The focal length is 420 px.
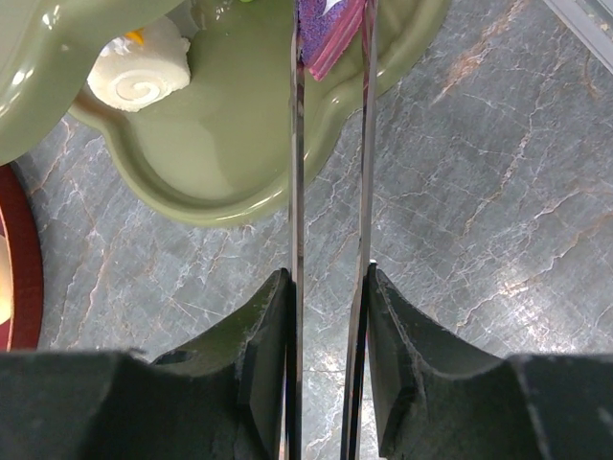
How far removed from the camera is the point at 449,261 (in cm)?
21.2

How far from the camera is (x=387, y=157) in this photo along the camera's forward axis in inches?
8.82

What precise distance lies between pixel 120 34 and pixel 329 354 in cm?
18.4

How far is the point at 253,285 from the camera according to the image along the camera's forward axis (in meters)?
0.255

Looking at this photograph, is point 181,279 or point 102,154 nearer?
point 181,279

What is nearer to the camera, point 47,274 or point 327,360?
point 327,360

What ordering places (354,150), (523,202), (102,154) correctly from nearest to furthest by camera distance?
(523,202), (354,150), (102,154)

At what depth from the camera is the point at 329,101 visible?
220 millimetres

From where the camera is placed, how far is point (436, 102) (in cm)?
21.4

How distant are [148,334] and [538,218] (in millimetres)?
250

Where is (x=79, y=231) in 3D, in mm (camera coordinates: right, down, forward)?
(-163, 1, 308)

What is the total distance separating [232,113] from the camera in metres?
0.254

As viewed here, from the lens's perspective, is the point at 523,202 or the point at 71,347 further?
the point at 71,347

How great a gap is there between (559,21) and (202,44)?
199mm

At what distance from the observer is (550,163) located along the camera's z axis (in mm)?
194

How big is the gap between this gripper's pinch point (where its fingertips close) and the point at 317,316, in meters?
0.096

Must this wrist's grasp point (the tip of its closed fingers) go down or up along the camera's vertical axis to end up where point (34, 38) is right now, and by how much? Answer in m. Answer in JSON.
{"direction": "up", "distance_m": 0.069}

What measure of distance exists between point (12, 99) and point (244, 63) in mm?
151

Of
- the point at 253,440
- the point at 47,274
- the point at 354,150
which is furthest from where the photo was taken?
the point at 47,274

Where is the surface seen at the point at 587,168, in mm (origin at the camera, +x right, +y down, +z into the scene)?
(134, -29, 188)

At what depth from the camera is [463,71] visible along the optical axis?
8.22 inches

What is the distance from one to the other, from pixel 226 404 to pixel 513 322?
18.2cm

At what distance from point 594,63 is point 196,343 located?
0.702 feet

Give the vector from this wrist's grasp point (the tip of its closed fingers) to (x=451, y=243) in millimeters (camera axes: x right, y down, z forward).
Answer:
(68, -10, 62)

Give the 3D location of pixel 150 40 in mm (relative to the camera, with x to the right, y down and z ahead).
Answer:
(-85, -104, 232)

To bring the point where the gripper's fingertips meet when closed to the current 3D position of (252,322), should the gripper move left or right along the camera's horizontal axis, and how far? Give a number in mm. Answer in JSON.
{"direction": "left", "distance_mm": 20}

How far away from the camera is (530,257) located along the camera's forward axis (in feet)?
0.647
